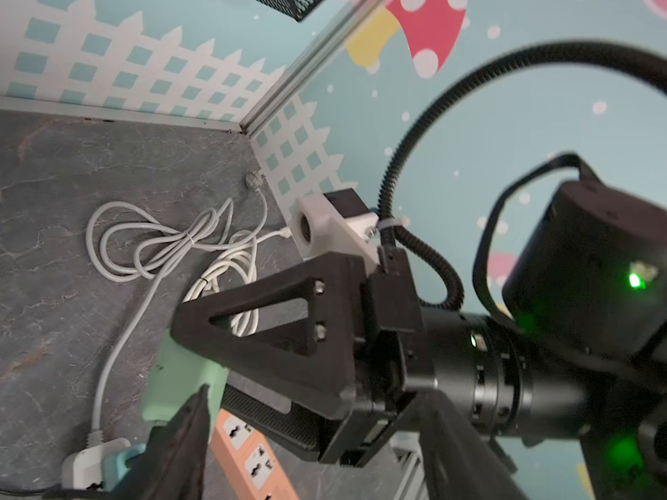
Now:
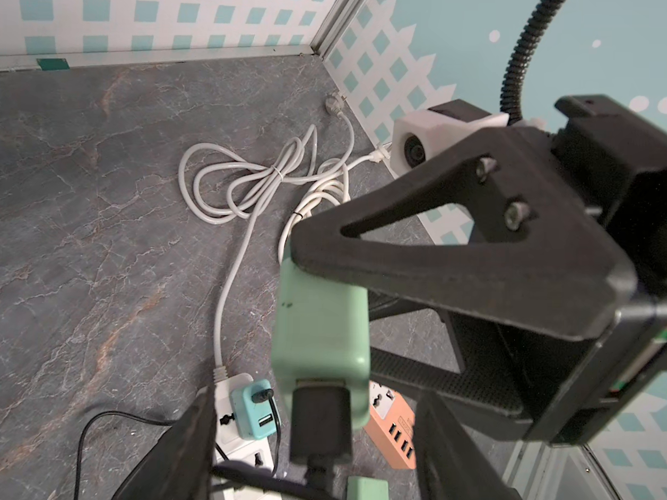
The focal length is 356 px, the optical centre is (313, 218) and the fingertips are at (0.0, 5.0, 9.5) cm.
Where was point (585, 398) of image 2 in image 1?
[348, 445]
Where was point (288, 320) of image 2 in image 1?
[158, 382]
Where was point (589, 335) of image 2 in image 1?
[337, 418]
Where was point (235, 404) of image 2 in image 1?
[106, 471]
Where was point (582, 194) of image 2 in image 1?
[357, 327]
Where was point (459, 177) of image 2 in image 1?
[304, 288]
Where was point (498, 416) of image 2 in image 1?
[299, 447]
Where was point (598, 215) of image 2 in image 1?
[362, 344]
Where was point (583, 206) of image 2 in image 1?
[355, 337]
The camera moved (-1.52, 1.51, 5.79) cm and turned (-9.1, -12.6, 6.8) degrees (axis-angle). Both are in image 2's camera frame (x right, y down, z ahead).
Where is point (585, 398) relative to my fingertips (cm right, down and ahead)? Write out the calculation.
Same point in image 1: (348, 445)
Lens distortion: small
With the camera's turn undone = (348, 445) rotated by (9.1, 12.6, -6.8) degrees = (447, 372)
Parallax in x = 447 - 585 = -138 px
Pixels from centre = 447 - 313 = 134 px
Depth = (focal length · move right - pixels from centre · move ahead) / parallax = (356 · (-1.52) - 134 · 5.79) / (-138) = (-541.12 - 775.86) / (-138) = -1316.98 / (-138) = 9.5 cm
Right of the camera ≈ 7.2 cm
Down from the camera ≈ 4.5 cm
Offset = (right, down, depth) - fingertips = (7.2, 4.5, 9.5) - (0.0, 5.0, 9.5) = (7.2, -0.5, 0.0) cm
Would the fingertips close on that exact spot? no
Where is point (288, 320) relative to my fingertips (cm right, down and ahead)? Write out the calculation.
Same point in image 1: (158, 382)
Lens distortion: small, but non-square pixels can throw off triangulation
Depth by eye ≈ 9.6 cm
Right of the camera ≈ -0.7 cm
Down from the camera ≈ 2.6 cm
Offset = (right, down, depth) - fingertips = (-0.7, 2.6, 9.6) - (0.0, 5.0, 9.5) = (-0.7, -2.4, 0.1) cm
Would the fingertips close on that exact spot? no
